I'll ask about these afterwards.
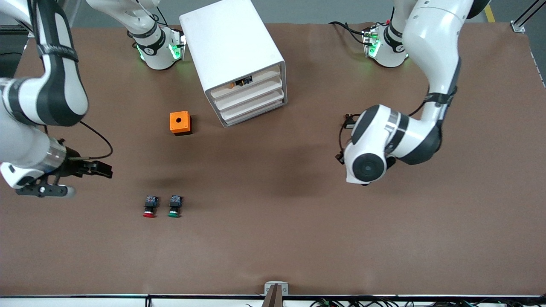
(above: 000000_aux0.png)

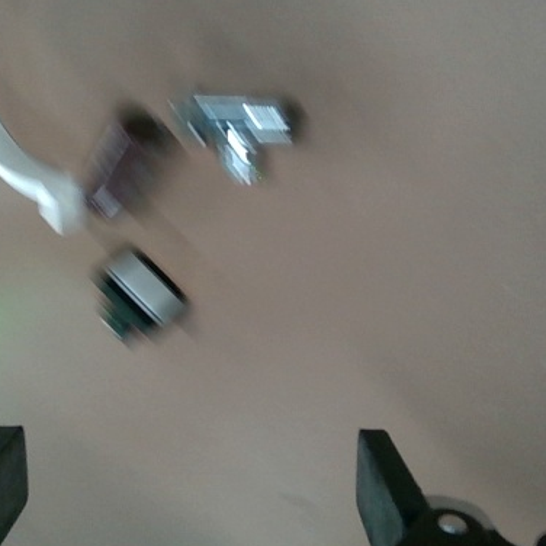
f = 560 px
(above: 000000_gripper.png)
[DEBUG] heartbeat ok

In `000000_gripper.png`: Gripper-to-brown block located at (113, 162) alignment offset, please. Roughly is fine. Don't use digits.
left by five centimetres, up by ten centimetres
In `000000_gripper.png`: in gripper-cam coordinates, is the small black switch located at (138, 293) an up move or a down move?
up
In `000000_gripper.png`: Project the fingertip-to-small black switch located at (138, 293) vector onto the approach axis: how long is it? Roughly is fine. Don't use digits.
eighteen centimetres
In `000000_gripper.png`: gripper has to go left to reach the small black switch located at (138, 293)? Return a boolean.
true
